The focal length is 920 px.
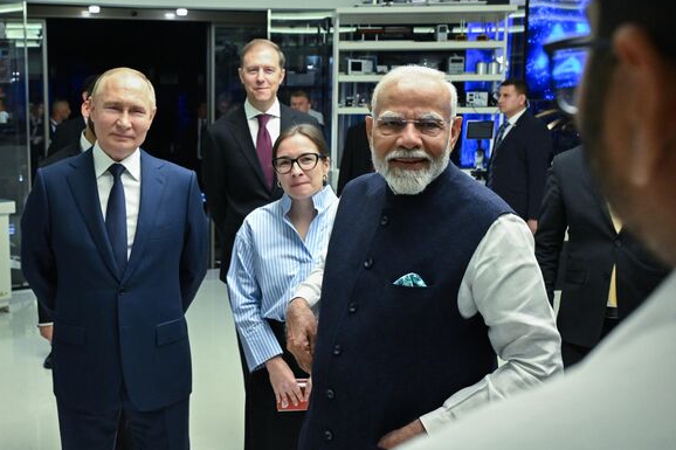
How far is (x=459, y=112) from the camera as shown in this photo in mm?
8328

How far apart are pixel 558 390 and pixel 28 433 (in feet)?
15.3

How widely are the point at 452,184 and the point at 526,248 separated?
0.83ft

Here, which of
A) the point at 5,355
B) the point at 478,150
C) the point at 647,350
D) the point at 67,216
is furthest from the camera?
the point at 478,150

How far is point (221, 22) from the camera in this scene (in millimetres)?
8947

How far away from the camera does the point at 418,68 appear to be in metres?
2.15

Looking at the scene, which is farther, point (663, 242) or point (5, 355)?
point (5, 355)

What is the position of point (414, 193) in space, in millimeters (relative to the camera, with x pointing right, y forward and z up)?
(174, 2077, 72)

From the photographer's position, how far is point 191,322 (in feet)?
22.9

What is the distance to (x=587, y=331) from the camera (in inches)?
135

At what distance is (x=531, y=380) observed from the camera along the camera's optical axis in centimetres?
192

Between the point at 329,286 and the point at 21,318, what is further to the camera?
the point at 21,318

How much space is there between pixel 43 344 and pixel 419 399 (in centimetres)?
496

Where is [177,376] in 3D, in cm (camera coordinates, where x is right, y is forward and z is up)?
(-56, 318, -53)

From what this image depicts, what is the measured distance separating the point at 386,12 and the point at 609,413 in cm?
799

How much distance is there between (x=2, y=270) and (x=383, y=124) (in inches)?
222

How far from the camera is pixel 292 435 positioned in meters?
3.35

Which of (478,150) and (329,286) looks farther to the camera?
(478,150)

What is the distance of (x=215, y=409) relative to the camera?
16.5 feet

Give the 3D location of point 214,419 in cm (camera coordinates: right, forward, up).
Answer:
(-66, 488, -103)

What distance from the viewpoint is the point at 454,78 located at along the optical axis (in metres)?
8.26

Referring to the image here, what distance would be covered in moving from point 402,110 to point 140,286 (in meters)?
1.30

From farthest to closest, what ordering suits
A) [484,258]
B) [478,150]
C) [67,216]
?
[478,150] → [67,216] → [484,258]
